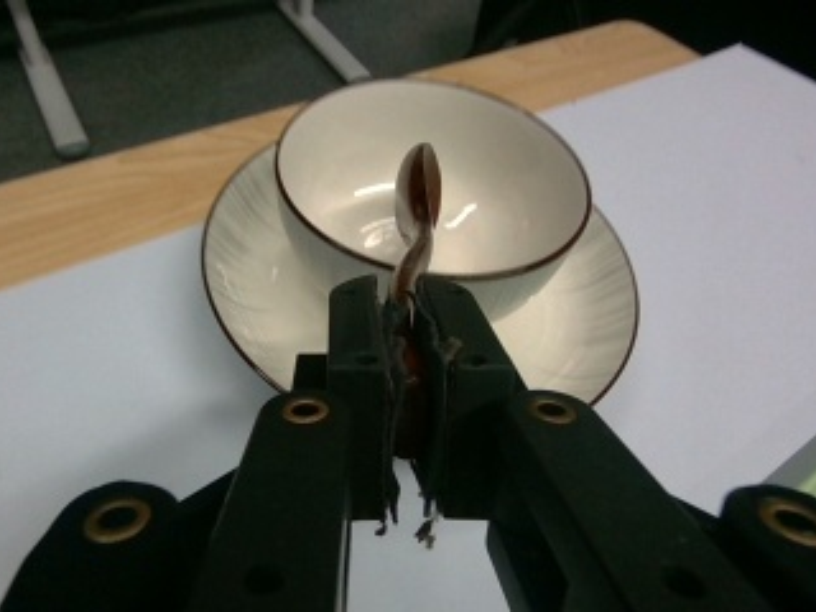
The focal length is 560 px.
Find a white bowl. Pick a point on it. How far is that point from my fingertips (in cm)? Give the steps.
Where the fingertips would meet: at (393, 316), depth ≈ 11.2 cm
White bowl: at (513, 182), depth ≈ 22.9 cm
Forward = object depth - fingertip depth = 22.9 - 11.2 = 11.7 cm
Right of the fingertips ≈ 6.0 cm
Down from the fingertips ≈ -5.4 cm
Total distance = √(forward² + right² + down²) = √(11.7² + 6.0² + (-5.4)²) = 14.2 cm
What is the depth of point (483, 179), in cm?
23.7
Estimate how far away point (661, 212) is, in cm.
31.1
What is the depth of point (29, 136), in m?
1.286
